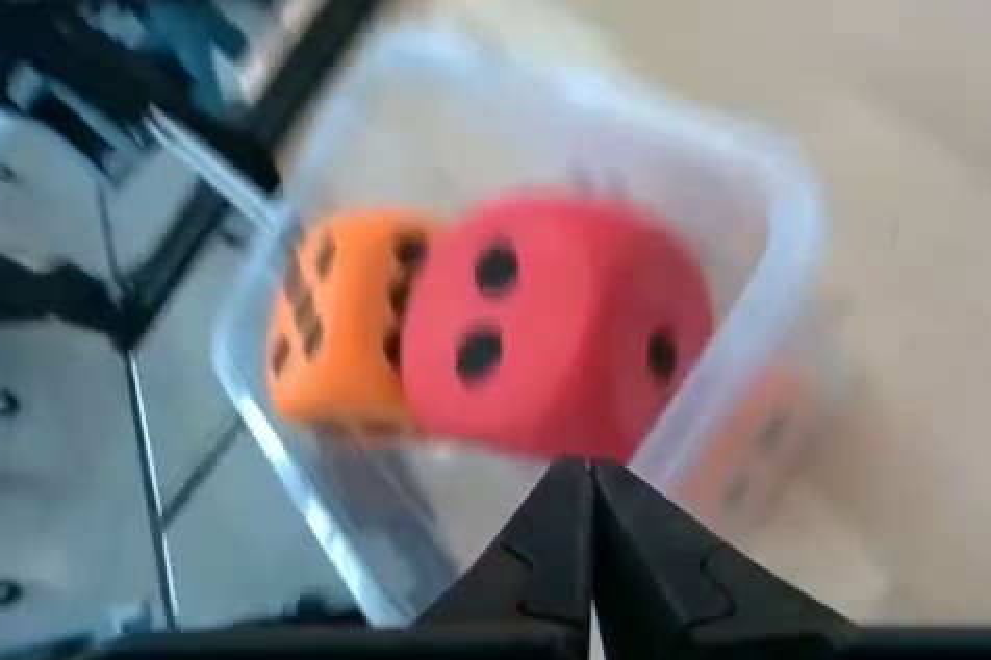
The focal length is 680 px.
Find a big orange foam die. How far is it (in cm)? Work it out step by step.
Position in the image: (340, 300)
Opposite edges: (333, 431), (360, 210)
Size in pixels = sqrt((360 - 333)^2 + (431 - 210)^2) = 223 px
Actual size ≈ 8.4 cm
Distance from the camera = focal length * actual size / size in pixels = 680 * 8.4 / 223 = 25.6 cm
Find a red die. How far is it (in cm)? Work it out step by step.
Position in the image: (558, 323)
Opposite edges: (542, 455), (572, 197)
Size in pixels = sqrt((572 - 542)^2 + (455 - 197)^2) = 260 px
Actual size ≈ 7.5 cm
Distance from the camera = focal length * actual size / size in pixels = 680 * 7.5 / 260 = 19.6 cm
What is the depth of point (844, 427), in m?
0.289
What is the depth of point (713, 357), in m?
0.180
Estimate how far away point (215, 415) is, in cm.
242.2
